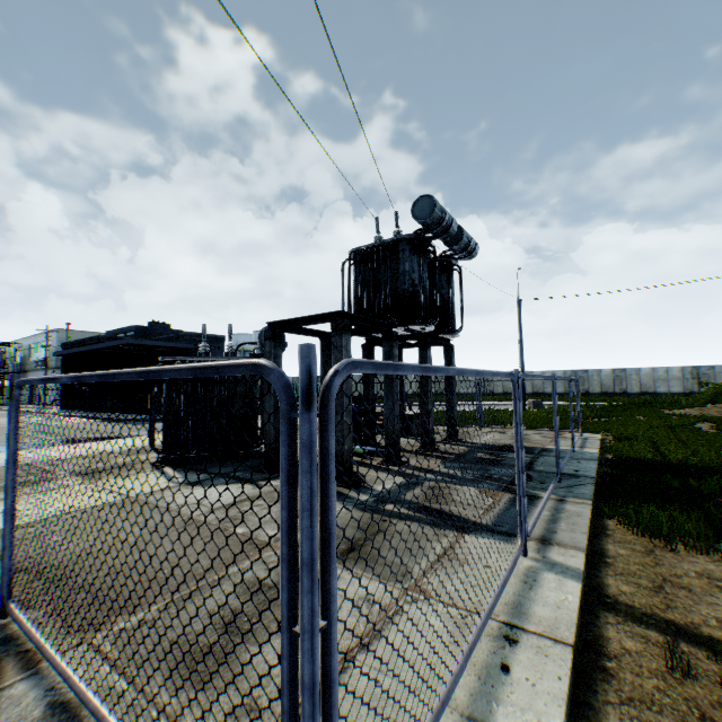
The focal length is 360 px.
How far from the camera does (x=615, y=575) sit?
13.6ft

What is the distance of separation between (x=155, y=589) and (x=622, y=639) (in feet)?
14.5

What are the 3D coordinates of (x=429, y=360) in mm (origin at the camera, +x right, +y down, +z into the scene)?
(2140, -18, 11320)

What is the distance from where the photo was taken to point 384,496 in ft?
21.8

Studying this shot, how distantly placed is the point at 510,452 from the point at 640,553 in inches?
233

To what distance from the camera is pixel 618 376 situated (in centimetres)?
4159

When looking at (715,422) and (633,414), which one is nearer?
(715,422)

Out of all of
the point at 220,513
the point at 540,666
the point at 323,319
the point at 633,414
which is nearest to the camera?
the point at 540,666

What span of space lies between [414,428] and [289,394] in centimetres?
1371

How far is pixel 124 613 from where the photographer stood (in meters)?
3.34

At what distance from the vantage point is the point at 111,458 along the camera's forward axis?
10.8 meters

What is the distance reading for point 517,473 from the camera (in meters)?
4.27

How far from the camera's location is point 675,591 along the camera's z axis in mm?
3820

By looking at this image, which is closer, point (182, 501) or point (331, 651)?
point (331, 651)

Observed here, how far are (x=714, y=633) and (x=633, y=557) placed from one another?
4.66 ft

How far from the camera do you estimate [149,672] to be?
8.64 feet

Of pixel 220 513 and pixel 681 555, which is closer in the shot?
pixel 681 555

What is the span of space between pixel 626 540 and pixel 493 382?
4665 centimetres

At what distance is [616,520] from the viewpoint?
5680 mm

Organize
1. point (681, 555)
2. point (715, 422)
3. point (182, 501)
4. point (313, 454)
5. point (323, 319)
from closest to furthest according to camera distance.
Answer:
point (313, 454)
point (681, 555)
point (182, 501)
point (323, 319)
point (715, 422)

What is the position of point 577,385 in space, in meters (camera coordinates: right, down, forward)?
(8.14, 0.91, 13.59)

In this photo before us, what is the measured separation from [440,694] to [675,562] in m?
4.08

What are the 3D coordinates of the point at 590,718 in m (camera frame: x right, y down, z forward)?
(1.53, 2.38, 2.41)
